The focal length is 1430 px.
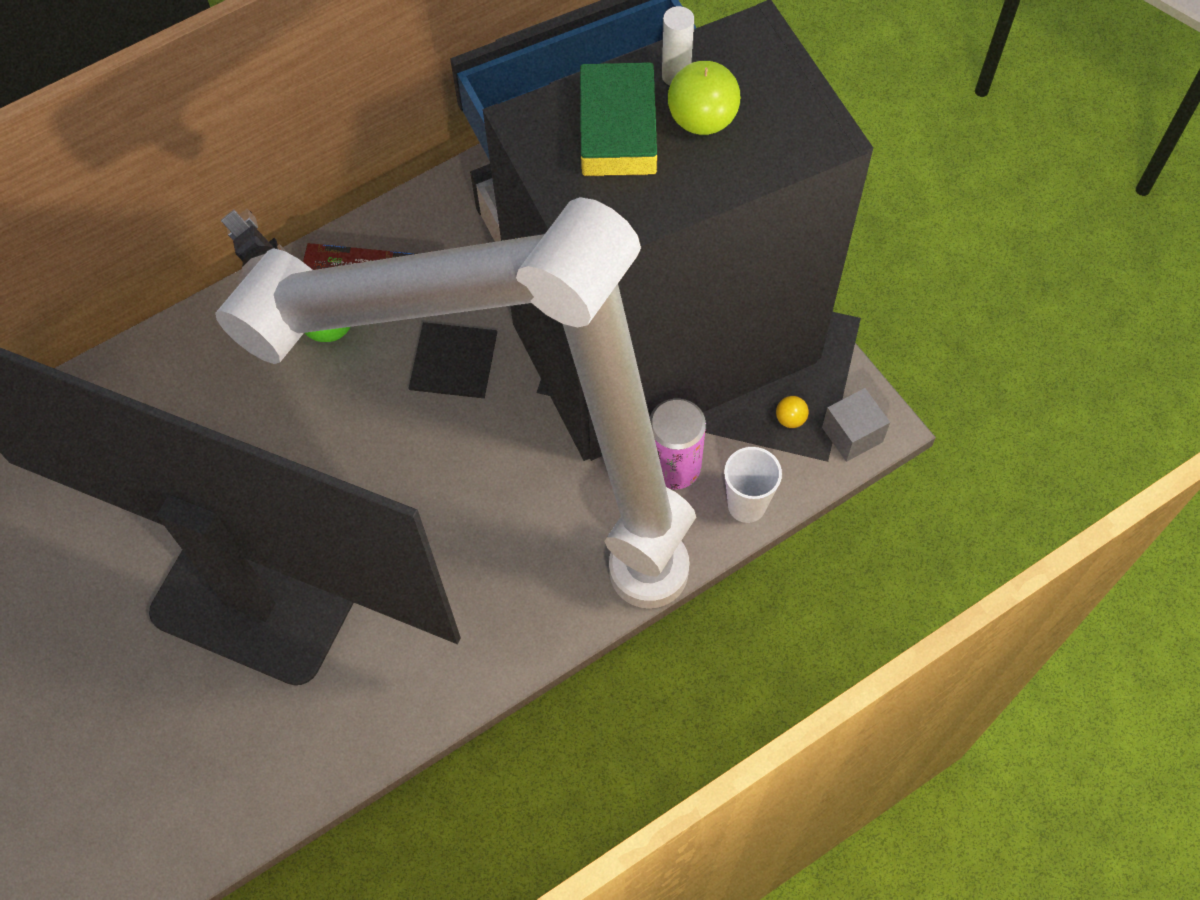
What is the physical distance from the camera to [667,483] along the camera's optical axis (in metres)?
1.730

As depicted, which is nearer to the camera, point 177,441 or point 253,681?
point 177,441

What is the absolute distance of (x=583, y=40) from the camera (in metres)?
1.696

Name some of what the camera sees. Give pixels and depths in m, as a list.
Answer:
- cylinder (676, 41): 1.410 m
- tile (453, 360): 1.825 m

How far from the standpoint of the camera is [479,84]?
5.511 feet

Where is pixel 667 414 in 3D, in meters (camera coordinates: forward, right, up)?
(1.655, 0.078, 0.041)

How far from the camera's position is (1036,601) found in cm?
132.0

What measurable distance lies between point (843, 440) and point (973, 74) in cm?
150.7

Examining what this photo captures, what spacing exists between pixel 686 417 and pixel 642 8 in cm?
49.1

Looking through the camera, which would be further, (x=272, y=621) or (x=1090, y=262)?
(x=1090, y=262)

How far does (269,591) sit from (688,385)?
0.554 metres

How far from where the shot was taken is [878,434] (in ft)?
5.692

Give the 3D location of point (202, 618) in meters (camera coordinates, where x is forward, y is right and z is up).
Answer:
(1.676, -0.467, -0.198)

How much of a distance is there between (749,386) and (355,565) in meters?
0.606

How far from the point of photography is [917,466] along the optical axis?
2.562m

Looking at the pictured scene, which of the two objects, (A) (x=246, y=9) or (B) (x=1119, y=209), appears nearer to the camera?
(A) (x=246, y=9)

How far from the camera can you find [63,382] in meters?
1.267

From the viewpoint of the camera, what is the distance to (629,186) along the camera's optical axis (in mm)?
1418
